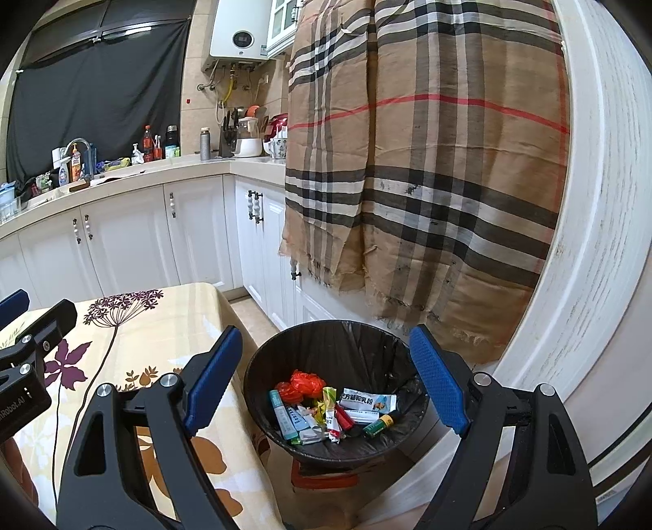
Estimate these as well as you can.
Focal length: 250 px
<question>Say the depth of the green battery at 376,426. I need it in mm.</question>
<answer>I'd say 335 millimetres.</answer>
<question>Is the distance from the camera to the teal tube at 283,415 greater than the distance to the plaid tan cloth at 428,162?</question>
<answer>Yes.</answer>
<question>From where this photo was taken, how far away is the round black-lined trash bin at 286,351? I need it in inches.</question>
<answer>Roughly 16.7 inches.</answer>
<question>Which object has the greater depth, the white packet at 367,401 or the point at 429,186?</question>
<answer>The white packet at 367,401, it's more distant.</answer>
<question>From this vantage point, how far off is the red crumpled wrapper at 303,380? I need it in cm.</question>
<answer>Roughly 40.5 centimetres.</answer>
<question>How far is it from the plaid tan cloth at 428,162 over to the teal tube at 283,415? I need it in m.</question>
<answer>It's about 0.433 metres.</answer>
